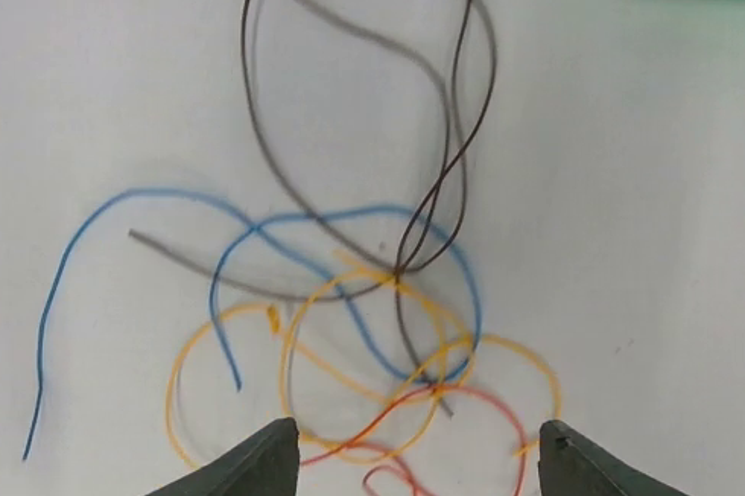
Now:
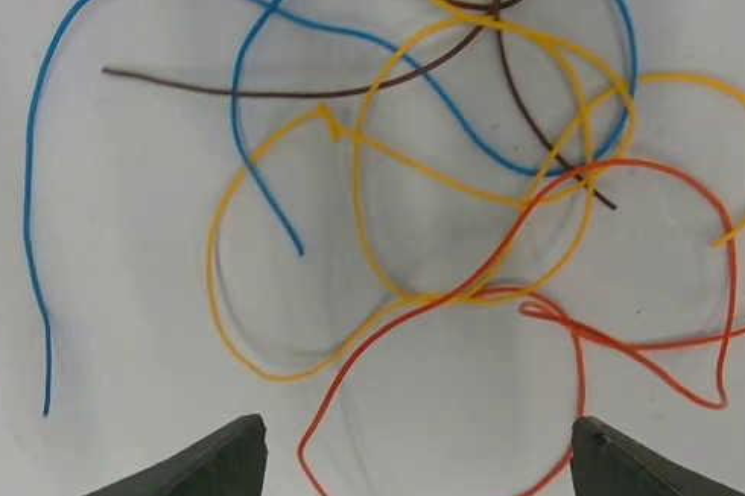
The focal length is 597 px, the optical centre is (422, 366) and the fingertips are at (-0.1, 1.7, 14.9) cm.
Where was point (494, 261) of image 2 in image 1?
[369, 429]
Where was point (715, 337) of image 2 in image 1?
out of view
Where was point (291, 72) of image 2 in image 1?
[258, 272]
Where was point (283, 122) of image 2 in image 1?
[245, 302]
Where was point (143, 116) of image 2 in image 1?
[149, 269]
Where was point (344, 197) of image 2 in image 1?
[276, 361]
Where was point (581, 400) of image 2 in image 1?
out of view
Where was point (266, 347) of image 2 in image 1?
[199, 444]
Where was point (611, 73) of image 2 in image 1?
[464, 330]
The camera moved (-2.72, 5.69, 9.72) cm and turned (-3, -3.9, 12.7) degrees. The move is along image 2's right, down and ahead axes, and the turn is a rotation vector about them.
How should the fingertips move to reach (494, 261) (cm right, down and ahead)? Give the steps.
In image 1: (369, 429)
Lens distortion: small
With the camera's turn undone = (369, 429) rotated by (3, 3.9, -12.7) degrees = (421, 403)
Shift in y = 403 - 261 = 142 px
Pixels from centre = 403 - 366 = 37 px
Depth = (focal length * move down - pixels from centre * move ahead) / shift = (597 * 5.69 - 37 * 9.72) / 142 = (3396.93 - 359.64) / 142 = 3037.29 / 142 = 21.4 cm
Right of the camera = (x - centre x) * depth / focal length = (494 - 422) * 21.4 / 597 = 2.6 cm
Down from the camera = (y - centre y) * depth / focal length = (261 - 366) * 21.4 / 597 = -3.8 cm
From the fingertips = (right, down, depth) - fingertips = (2.6, -3.8, 21.4) - (-0.1, 1.7, 14.9) = (2.7, -5.5, 6.5) cm
Between the fingers? no
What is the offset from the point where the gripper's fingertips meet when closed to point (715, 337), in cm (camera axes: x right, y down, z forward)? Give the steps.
In image 1: out of view, so can't triangulate
Depth ~ 21.2 cm
Right of the camera = (x - centre x) * depth / focal length = (715 - 422) * 21.2 / 597 = 10.4 cm
Down from the camera = (y - centre y) * depth / focal length = (337 - 366) * 21.2 / 597 = -1.0 cm
From the fingertips = (right, down, depth) - fingertips = (10.4, -1.0, 21.2) - (-0.1, 1.7, 14.9) = (10.5, -2.7, 6.3) cm
Between the fingers? no
